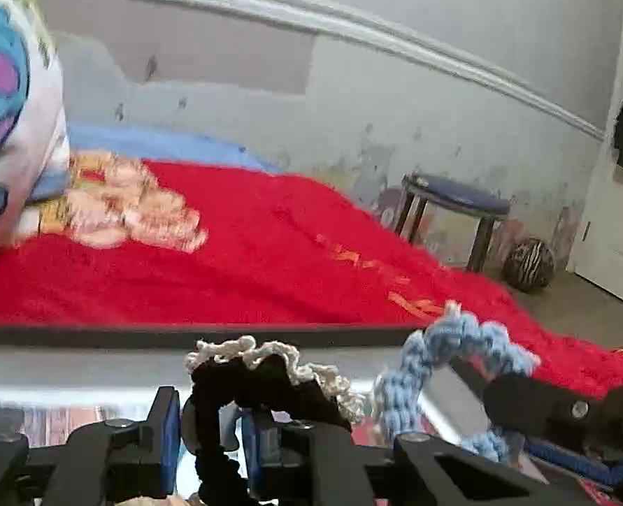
estimated depth of pixel [143, 258]: 41 centimeters.
estimated depth of pixel [275, 93]: 129 centimeters.
pixel [493, 437] distance to camera: 16 centimeters.
deeper object, pixel [424, 170] vs pixel [325, 154]: Pixel [424, 170].
proximity winner pixel [585, 98] vs pixel [563, 242]: Pixel [585, 98].
dist pixel [493, 437] to pixel [563, 242]: 283 centimeters.
